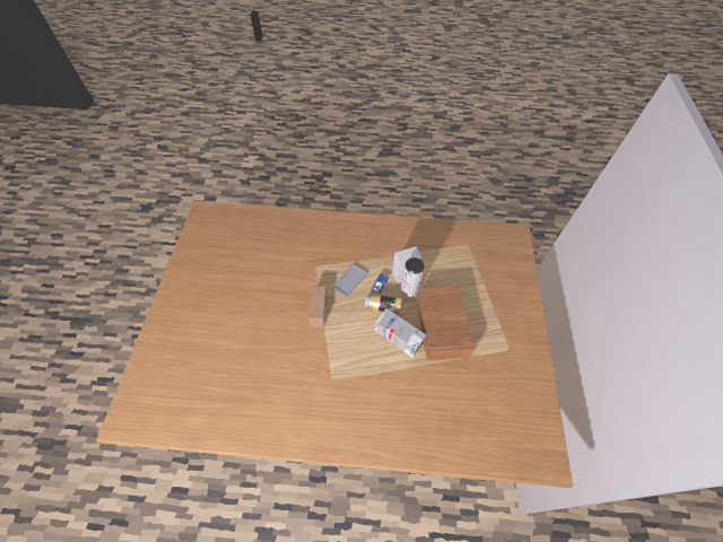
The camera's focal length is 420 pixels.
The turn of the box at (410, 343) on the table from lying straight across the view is 38 deg.
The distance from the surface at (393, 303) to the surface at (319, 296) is 20.9 centimetres.
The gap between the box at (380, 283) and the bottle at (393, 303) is 2.1 centimetres.
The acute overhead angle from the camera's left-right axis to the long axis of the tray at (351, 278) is 52 deg.
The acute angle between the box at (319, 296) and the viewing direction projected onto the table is 1 deg.
